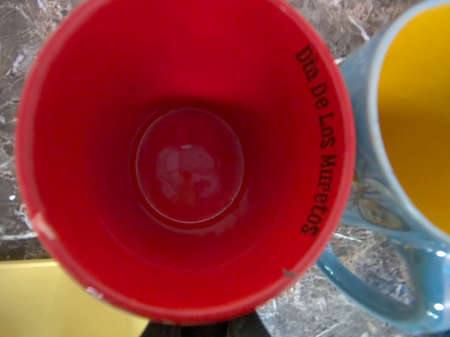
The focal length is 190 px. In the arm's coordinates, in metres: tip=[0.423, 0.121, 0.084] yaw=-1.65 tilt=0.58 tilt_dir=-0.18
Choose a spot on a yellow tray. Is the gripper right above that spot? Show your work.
Yellow tray: pixel (22, 298)
Going straight down, the gripper lands at: (202, 274)
Gap right in the image ≈ -0.134 m
Gap up in the image ≈ -0.039 m
Image right, in the arm's axes = (cos(yaw), sin(yaw)) = (cos(-1.65), sin(-1.65)) = (-0.079, -0.997)
Image up, in the arm's axes = (-sin(yaw), cos(yaw)) = (0.997, -0.079)
Move = gap right × image right + gap up × image up = -0.134 × (-0.079, -0.997) + (-0.039) × (0.997, -0.079) = (-0.028, 0.137) m
Target = tip + move = (0.423, 0.121) + (-0.028, 0.137) = (0.395, 0.258) m
Distance to move = √((-0.028)² + 0.137²) = 0.140 m
Lined up (within 0.02 m)? 0.140 ≥ 0.02, so no
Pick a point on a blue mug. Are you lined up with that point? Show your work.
Blue mug: pixel (427, 116)
Going straight down, the gripper lands at: (202, 274)
Gap right in the image ≈ 0.120 m
Gap up in the image ≈ 0.077 m
Image right, in the arm's axes = (cos(yaw), sin(yaw)) = (cos(-1.65), sin(-1.65)) = (-0.079, -0.997)
Image up, in the arm's axes = (-sin(yaw), cos(yaw)) = (0.997, -0.079)
Move = gap right × image right + gap up × image up = 0.120 × (-0.079, -0.997) + 0.077 × (0.997, -0.079) = (0.067, -0.126) m
Target = tip + move = (0.423, 0.121) + (0.067, -0.126) = (0.490, -0.005) m
Distance to move = √(0.067² + (-0.126)²) = 0.143 m
Lined up (within 0.02 m)? 0.143 ≥ 0.02, so no
